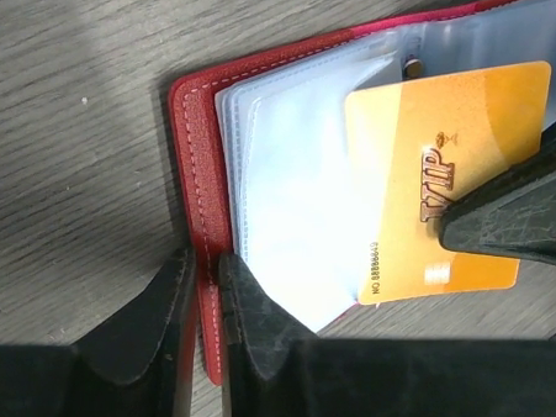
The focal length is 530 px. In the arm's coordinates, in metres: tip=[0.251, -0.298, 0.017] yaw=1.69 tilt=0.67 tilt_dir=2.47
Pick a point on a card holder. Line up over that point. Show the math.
Card holder: at (196, 88)
Spot straight below the gripper: (194, 254)
Error right in the picture ≈ -0.001 m
Error up in the picture ≈ 0.049 m
Picture right, in the arm's axes = (cos(yaw), sin(yaw)) = (cos(1.69), sin(1.69)) = (-0.119, 0.993)
Picture up, in the arm's axes = (-sin(yaw), cos(yaw)) = (-0.993, -0.119)
Move = error right × picture right + error up × picture up = -0.001 × (-0.119, 0.993) + 0.049 × (-0.993, -0.119) = (-0.049, -0.007) m
Target = tip + move = (0.251, -0.298) + (-0.049, -0.007) = (0.202, -0.305) m
Length of the move = √((-0.049)² + (-0.007)²) = 0.049 m
Already lined up (within 0.02 m)? 0.049 ≥ 0.02, so no
